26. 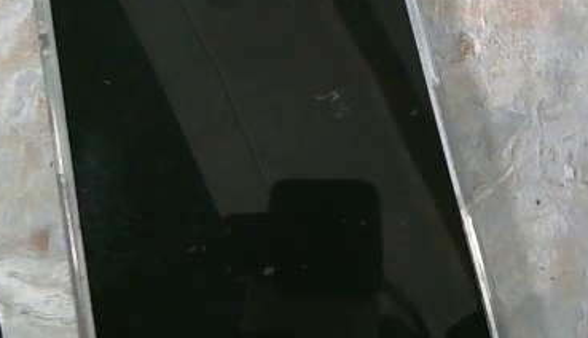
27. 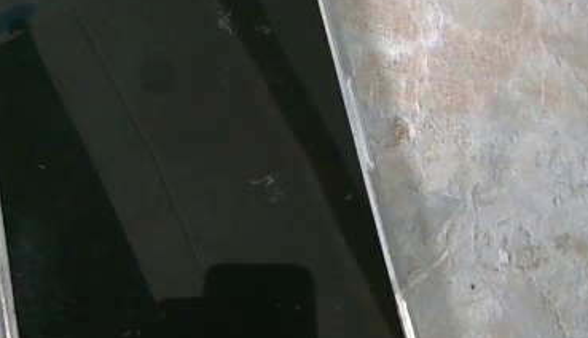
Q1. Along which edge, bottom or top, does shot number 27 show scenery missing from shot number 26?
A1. Top

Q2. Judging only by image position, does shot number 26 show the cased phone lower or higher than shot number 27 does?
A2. Higher

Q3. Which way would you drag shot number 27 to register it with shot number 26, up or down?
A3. Up

